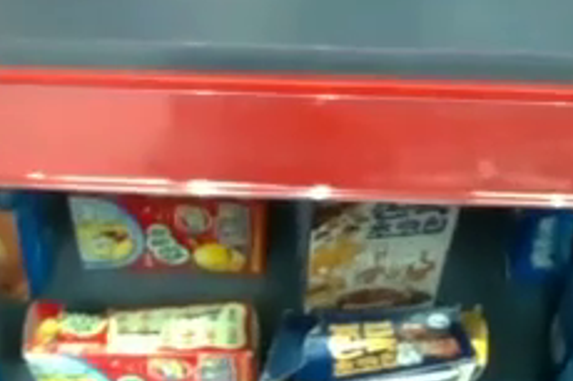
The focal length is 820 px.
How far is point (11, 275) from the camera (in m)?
0.638
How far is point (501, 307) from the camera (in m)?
0.647
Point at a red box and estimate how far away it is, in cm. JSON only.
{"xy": [145, 359], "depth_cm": 54.8}
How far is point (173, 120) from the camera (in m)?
0.240
